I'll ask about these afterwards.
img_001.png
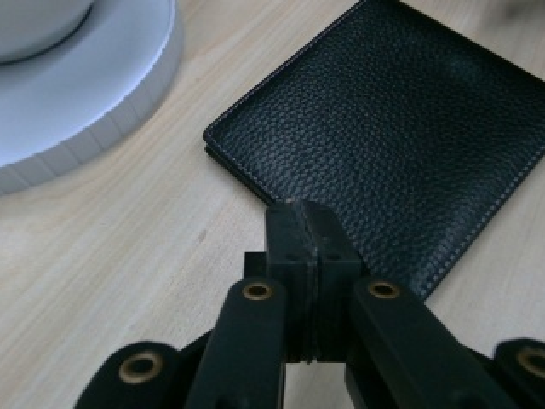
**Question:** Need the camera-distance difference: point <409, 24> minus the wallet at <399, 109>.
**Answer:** 2.4 cm.

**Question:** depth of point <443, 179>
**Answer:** 13.3 cm.

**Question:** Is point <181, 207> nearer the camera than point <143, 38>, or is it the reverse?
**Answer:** Point <181, 207>.

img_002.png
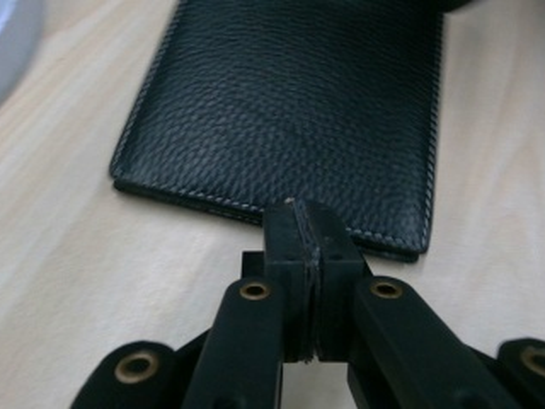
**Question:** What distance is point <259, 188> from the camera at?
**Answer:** 11.6 cm.

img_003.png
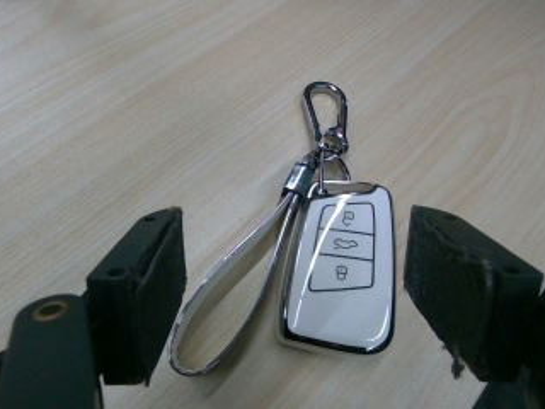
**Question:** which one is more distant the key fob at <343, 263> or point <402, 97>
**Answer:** Point <402, 97>.

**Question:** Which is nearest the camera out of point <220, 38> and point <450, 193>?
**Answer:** Point <450, 193>.

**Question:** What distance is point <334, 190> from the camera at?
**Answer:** 14.9 cm.

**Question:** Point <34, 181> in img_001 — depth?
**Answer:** 14.5 cm.

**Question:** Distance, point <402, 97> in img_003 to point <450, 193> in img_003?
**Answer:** 5.7 cm.

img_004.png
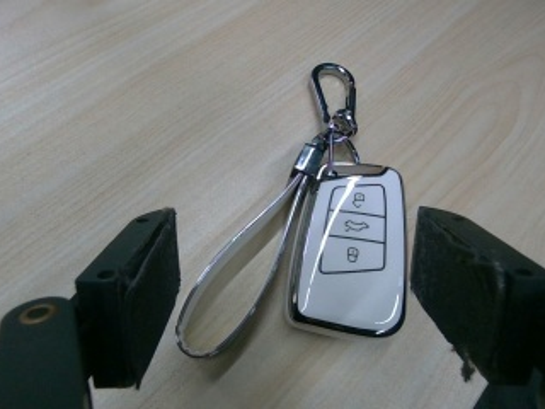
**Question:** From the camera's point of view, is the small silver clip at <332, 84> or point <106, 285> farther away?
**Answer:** The small silver clip at <332, 84>.

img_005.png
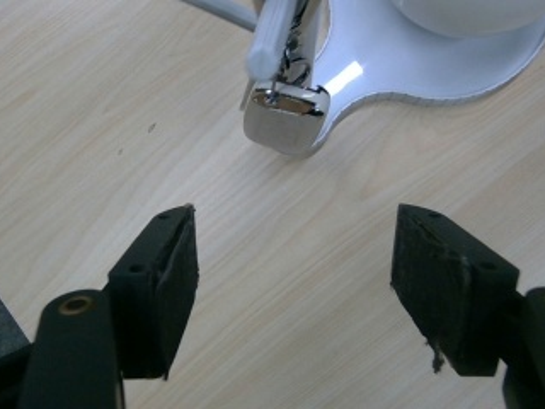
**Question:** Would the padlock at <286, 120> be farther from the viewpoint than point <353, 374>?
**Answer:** No.

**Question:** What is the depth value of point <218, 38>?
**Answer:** 30.4 cm.

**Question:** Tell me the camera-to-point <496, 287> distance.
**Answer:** 7.0 cm.

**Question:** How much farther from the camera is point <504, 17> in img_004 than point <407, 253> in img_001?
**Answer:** 9.8 cm.

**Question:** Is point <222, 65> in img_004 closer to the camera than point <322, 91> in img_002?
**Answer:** No.

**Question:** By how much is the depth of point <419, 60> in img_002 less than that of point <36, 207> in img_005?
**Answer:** 16.8 cm.

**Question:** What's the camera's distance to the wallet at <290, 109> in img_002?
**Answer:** 12.7 cm.

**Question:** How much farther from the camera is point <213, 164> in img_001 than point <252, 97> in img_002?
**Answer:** 2.2 cm.

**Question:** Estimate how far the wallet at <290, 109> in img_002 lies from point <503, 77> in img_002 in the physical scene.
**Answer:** 8.7 cm.

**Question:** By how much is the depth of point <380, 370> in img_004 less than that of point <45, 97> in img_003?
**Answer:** 4.1 cm.

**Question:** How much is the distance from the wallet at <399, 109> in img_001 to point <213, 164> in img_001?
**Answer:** 7.8 cm.

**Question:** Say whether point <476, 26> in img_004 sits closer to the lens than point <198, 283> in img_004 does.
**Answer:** No.

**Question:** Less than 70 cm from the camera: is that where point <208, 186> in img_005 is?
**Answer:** Yes.

